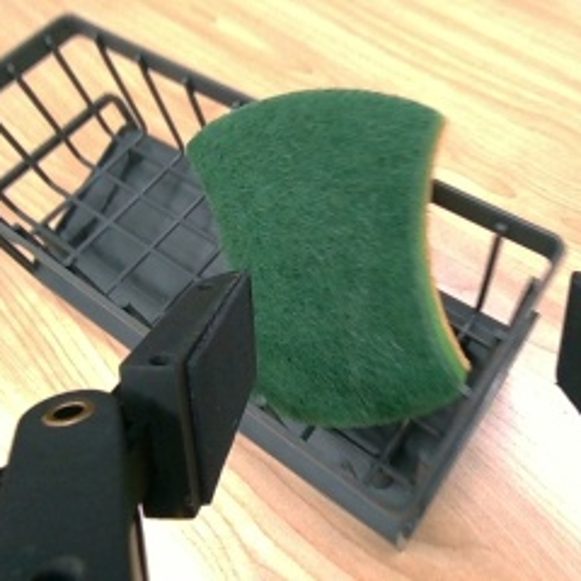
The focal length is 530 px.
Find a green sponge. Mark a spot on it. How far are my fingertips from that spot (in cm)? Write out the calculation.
Where the fingertips would meet: pixel (406, 320), depth ≈ 11.2 cm
Green sponge: pixel (313, 163), depth ≈ 14.9 cm
Ahead = object depth - fingertip depth = 14.9 - 11.2 = 3.7 cm
Right of the fingertips ≈ -2.3 cm
Down from the fingertips ≈ -4.2 cm
Total distance = √(ahead² + right² + down²) = √(3.7² + (-2.3)² + (-4.2)²) = 6.1 cm
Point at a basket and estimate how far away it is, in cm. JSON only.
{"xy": [81, 114], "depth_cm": 25.9}
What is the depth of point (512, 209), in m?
0.286
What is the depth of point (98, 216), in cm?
24.3
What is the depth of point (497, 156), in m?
0.305
